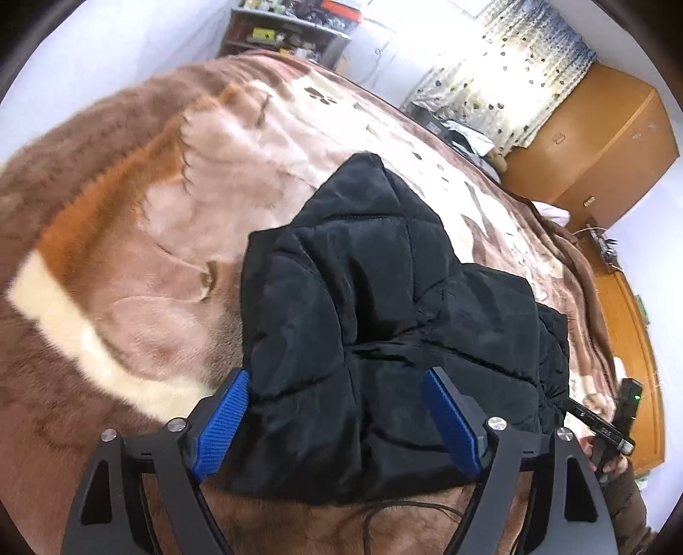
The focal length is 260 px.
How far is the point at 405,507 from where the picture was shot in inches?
7.49

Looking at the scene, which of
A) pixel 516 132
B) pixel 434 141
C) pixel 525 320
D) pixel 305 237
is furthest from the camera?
pixel 516 132

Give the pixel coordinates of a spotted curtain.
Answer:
[517, 72]

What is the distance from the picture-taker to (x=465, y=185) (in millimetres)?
812

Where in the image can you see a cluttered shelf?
(290, 34)

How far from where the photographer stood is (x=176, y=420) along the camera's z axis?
73mm

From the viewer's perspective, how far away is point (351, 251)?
16.4 cm

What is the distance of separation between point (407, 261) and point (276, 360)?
0.113 m

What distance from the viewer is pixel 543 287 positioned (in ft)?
2.465

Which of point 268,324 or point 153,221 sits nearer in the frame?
point 268,324

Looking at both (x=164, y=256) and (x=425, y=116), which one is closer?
(x=164, y=256)

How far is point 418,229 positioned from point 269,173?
22.6 centimetres

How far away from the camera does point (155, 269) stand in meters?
0.202

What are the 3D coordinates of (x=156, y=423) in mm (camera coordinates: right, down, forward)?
(-140, 96, 149)

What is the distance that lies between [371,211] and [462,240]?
452mm

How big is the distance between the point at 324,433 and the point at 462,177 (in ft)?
3.366

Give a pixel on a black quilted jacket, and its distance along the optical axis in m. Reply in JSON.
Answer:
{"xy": [384, 324], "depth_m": 0.176}

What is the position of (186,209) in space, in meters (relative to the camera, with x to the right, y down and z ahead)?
(-0.166, -0.098, 0.242)

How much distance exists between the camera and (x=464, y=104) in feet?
4.463

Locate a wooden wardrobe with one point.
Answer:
(605,140)

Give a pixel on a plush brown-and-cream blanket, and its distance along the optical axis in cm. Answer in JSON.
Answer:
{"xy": [140, 239], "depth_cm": 19.9}

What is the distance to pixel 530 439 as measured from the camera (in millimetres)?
61
